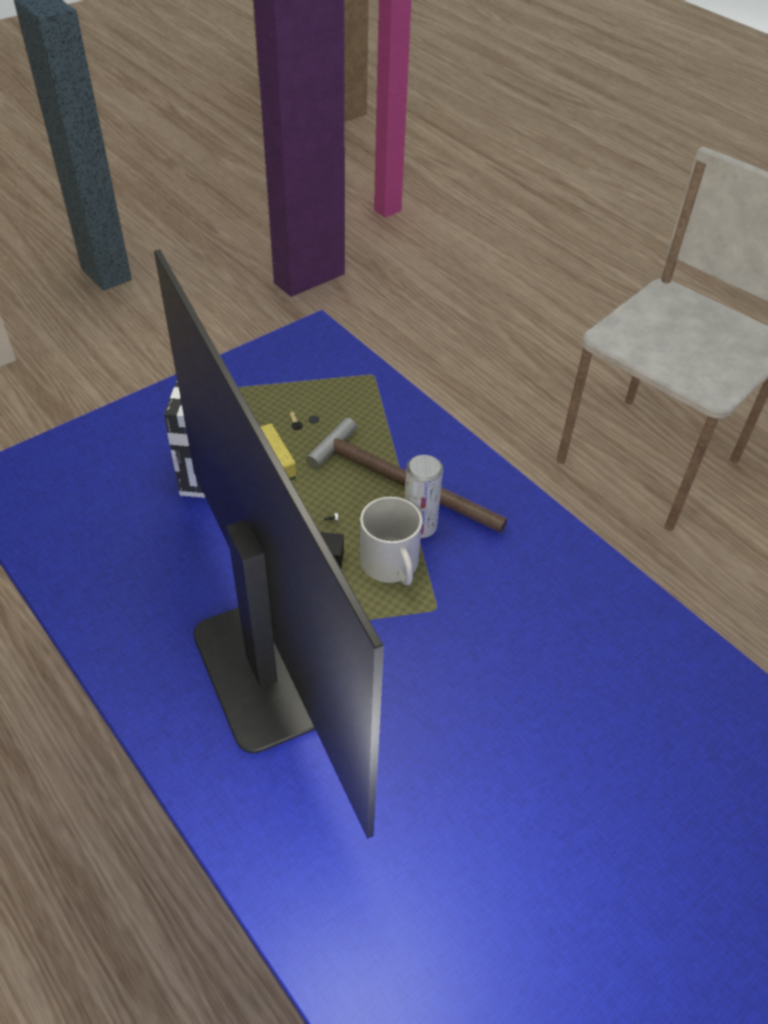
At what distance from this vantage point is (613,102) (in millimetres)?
4431

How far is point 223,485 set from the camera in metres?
1.135

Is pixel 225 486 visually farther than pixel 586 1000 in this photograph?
Yes

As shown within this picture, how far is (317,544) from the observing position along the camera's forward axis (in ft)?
2.564

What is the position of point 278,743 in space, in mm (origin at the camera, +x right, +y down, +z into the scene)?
(-134, 293, 1162)

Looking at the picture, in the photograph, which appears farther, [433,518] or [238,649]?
[433,518]

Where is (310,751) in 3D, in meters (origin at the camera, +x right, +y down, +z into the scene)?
(-0.093, 0.304, 1.164)

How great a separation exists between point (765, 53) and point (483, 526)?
15.206 feet

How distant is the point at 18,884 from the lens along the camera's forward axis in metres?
1.907

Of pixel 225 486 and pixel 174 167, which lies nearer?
pixel 225 486

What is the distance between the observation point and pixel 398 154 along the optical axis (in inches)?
138.22

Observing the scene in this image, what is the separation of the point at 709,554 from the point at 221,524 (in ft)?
5.669

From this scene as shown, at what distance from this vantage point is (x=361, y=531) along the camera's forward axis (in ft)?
4.291

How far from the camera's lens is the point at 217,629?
49.98 inches

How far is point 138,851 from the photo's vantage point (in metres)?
1.960

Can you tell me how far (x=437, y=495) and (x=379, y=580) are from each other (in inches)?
5.94

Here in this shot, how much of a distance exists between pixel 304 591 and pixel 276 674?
349mm
